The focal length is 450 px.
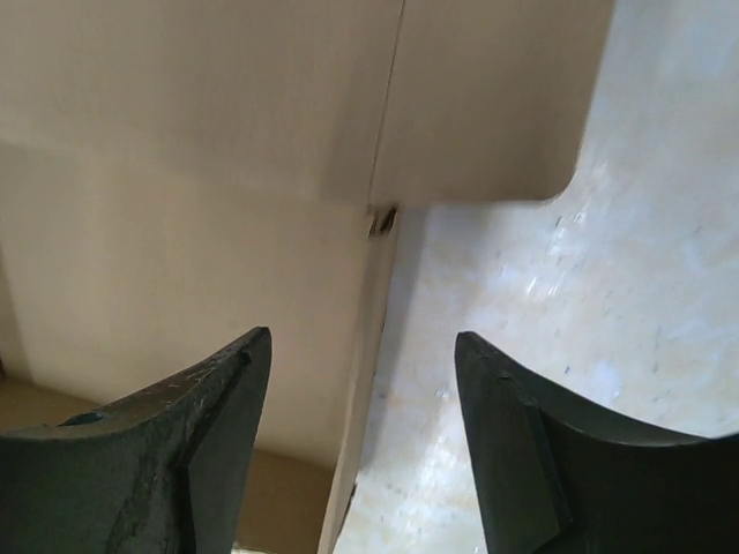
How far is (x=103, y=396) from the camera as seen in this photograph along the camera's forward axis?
29.7cm

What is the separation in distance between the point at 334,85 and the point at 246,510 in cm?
22.5

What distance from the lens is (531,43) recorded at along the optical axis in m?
0.12

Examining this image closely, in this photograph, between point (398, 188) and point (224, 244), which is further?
point (224, 244)

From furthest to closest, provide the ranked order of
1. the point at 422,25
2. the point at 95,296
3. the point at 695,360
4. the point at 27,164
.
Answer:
the point at 95,296 > the point at 27,164 > the point at 695,360 > the point at 422,25

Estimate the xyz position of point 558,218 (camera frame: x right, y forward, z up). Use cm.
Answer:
(7.9, 18.8, 2.6)

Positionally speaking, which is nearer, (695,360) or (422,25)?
(422,25)

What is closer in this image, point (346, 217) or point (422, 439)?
point (346, 217)

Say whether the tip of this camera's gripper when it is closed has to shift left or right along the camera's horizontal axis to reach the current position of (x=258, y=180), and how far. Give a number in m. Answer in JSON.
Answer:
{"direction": "left", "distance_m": 0.032}

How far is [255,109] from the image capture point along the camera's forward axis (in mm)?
139

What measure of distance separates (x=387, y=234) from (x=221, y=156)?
2.33 inches

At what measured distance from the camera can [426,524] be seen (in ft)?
0.93

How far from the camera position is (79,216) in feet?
0.78

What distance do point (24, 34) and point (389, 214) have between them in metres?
0.13

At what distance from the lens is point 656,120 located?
0.544 ft

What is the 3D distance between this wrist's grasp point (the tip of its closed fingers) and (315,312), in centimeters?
8.7

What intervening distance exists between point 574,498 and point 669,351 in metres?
0.17

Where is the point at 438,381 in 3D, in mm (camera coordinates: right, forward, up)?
(36, 235, -52)

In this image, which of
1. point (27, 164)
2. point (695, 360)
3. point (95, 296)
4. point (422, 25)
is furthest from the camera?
point (95, 296)

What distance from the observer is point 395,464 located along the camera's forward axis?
267 millimetres

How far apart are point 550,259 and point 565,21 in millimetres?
101

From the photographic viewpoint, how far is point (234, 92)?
14.0 centimetres

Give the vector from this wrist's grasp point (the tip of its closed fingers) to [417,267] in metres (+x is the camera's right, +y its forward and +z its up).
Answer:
(0.026, 0.061, 0.026)

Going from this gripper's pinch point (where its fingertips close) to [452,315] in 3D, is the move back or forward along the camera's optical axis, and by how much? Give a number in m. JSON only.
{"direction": "forward", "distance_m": 0.069}

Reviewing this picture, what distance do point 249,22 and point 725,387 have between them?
24.5 centimetres

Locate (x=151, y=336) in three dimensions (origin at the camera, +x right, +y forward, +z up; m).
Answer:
(-0.128, 0.265, -0.033)

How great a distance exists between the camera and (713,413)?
0.693ft
